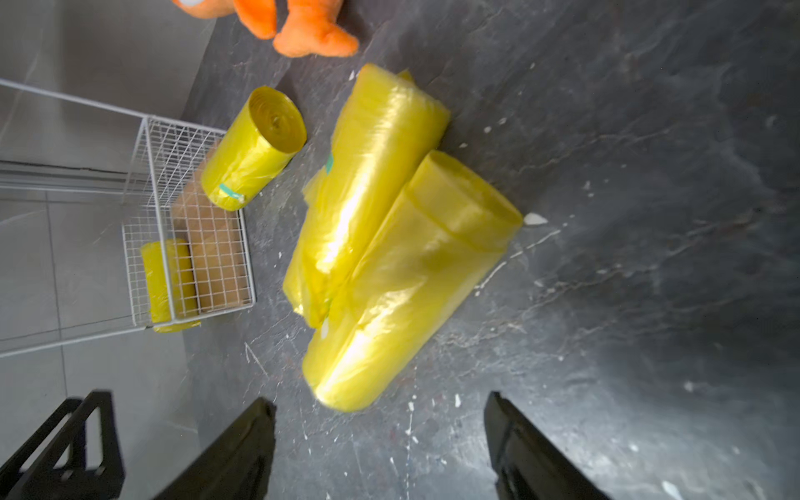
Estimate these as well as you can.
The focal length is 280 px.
Question: Suppose a hand presses on the camera-view right side of the orange plush shark and shoves it sideways; will the orange plush shark go toward the gripper or away from the gripper?
Answer: away from the gripper

Question: If the image is revealed gradually from the bottom up, which of the yellow roll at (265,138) or the orange plush shark appears first?
Answer: the yellow roll

Question: Poking the yellow roll so it moves toward the image's vertical centre line: right or left side?
Answer: left

Question: Calling sorted(objects, key=lambda o: o.y) on pixel coordinates with y pointing down, which is last, the yellow roll or the orange plush shark?
Answer: the yellow roll

